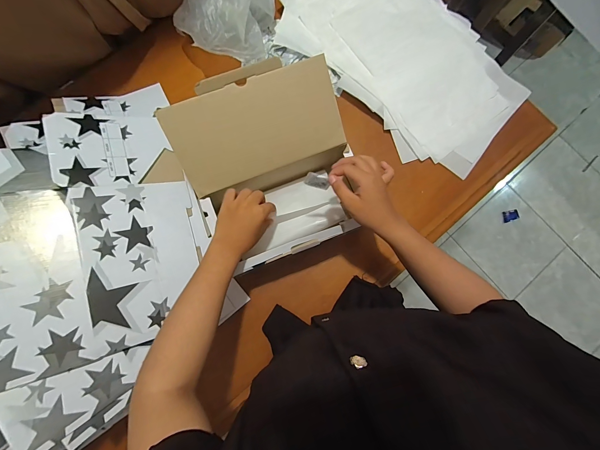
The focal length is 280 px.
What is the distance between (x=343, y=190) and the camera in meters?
0.40

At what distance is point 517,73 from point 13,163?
5.893 feet

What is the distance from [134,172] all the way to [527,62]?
5.495 ft

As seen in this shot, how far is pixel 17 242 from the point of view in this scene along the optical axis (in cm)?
42.4

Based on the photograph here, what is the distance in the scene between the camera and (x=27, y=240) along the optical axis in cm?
42.9

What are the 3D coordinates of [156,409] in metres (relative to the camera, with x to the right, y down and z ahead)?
(-0.142, 0.184, 0.285)

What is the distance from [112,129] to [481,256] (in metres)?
1.38

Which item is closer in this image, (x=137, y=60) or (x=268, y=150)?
(x=268, y=150)

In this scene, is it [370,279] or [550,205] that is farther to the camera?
[550,205]

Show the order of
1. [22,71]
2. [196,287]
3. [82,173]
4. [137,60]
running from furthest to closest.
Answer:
1. [137,60]
2. [22,71]
3. [82,173]
4. [196,287]

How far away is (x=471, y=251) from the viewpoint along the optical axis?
1.23 meters

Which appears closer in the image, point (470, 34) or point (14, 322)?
point (14, 322)

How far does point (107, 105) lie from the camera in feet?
1.89

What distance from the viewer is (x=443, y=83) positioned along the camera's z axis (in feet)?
1.91

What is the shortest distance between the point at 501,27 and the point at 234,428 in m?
1.61

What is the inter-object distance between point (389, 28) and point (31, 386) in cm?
87.4

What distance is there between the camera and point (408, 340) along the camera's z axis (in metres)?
0.26

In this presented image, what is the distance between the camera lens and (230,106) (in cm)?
44.5

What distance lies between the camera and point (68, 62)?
571 mm

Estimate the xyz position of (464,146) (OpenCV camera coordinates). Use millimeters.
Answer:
(341, -163, 575)

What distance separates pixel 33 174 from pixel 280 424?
53.4 centimetres

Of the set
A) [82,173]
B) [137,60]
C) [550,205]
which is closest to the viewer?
[82,173]

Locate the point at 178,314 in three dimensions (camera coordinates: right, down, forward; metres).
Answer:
(-0.148, 0.109, 0.349)
